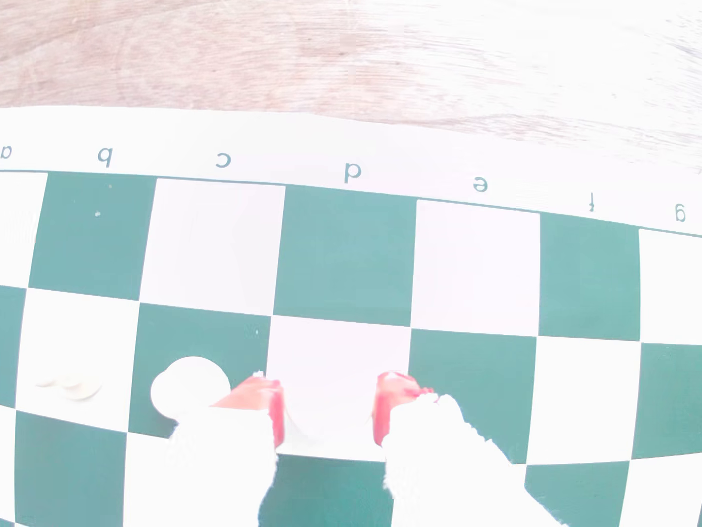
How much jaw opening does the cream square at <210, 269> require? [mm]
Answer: 37
